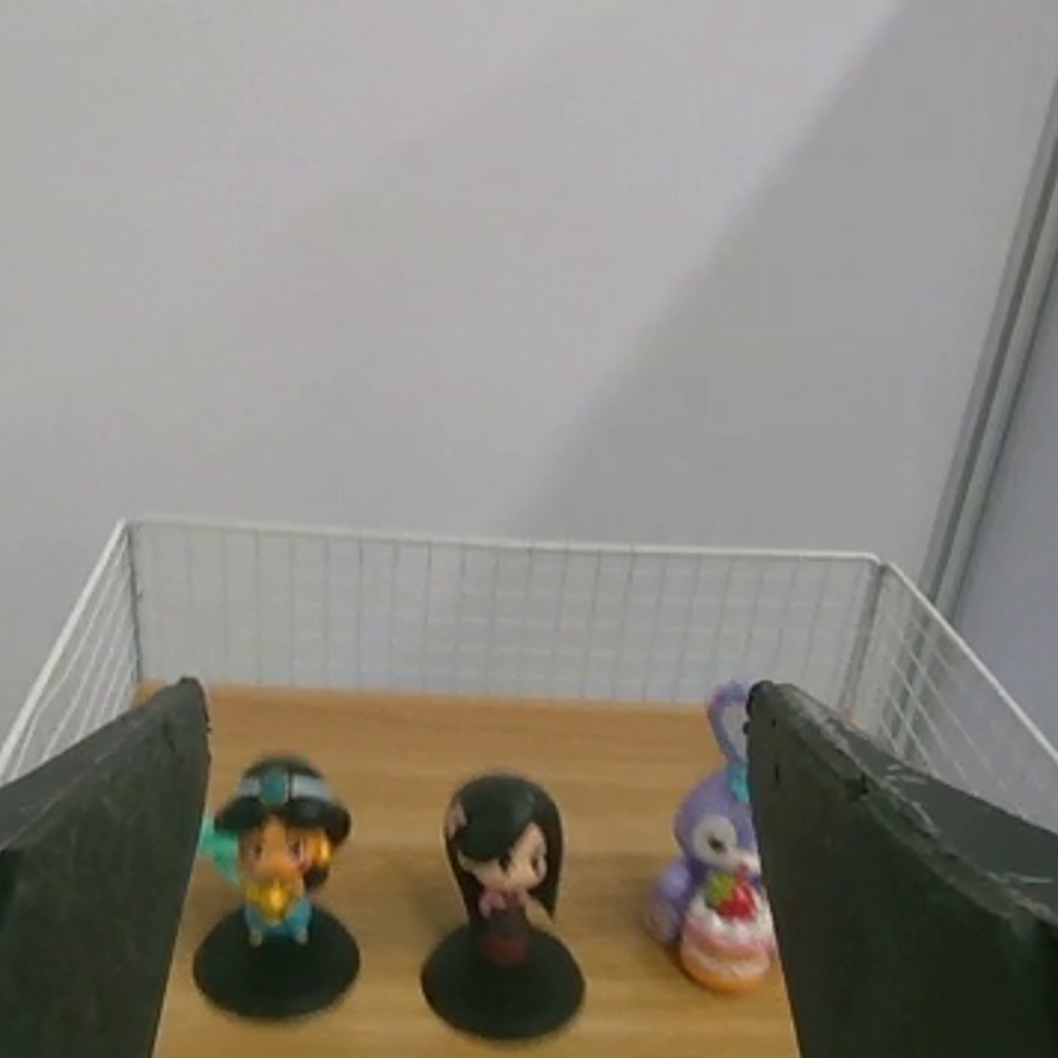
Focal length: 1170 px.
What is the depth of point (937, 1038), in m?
0.087
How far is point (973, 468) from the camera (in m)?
0.964
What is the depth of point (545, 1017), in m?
0.323
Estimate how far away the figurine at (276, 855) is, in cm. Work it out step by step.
True size ~ 7.2 cm
Edges: (276, 756), (276, 1017)
Apparent size = 1017 - 756 = 261 px
Distance = focal length * true size / apparent size = 1170 * 7.2 / 261 = 32.3 cm
